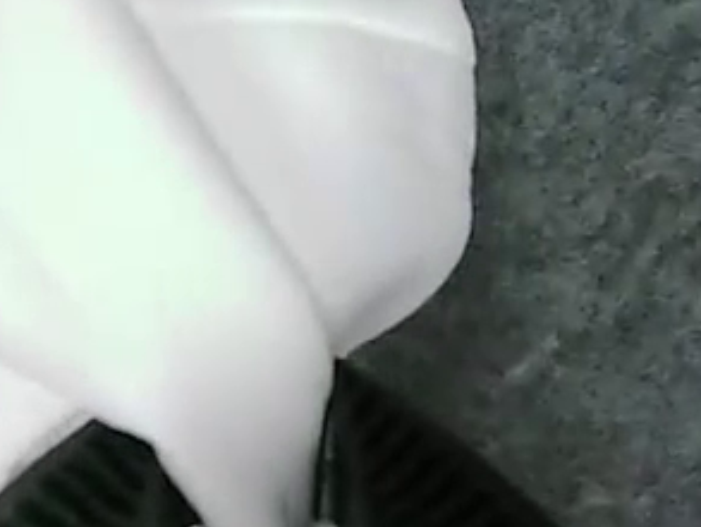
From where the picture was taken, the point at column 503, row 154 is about 7.6 inches away.
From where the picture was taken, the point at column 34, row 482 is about 4.2 inches away.
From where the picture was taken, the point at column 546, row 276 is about 7.9 inches away.
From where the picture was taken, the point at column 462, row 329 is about 8.1 inches away.
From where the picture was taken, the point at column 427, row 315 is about 8.1 inches away.
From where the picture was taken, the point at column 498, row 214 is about 7.8 inches away.
